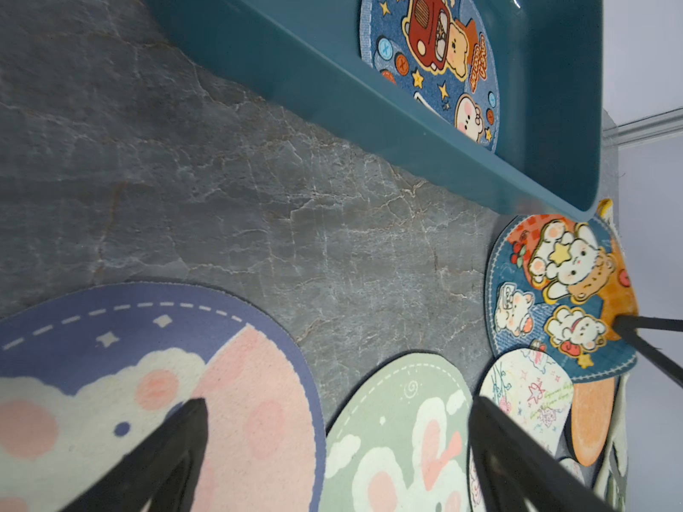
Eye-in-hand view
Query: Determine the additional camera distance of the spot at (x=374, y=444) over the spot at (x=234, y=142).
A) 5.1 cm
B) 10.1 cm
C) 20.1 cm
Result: A
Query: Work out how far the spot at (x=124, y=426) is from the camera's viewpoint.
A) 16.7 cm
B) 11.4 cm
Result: B
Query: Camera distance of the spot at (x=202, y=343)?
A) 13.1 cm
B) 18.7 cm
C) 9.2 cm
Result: A
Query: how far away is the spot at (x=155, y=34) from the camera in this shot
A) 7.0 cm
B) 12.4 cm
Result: B
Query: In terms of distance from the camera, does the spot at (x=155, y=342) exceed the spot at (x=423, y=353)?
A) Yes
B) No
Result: B
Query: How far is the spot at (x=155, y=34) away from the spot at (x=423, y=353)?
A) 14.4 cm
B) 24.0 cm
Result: B
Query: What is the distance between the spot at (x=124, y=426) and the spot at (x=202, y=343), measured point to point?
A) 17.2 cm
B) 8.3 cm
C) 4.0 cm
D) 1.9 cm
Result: C
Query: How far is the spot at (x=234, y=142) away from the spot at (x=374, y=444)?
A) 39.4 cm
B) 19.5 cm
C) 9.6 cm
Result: B
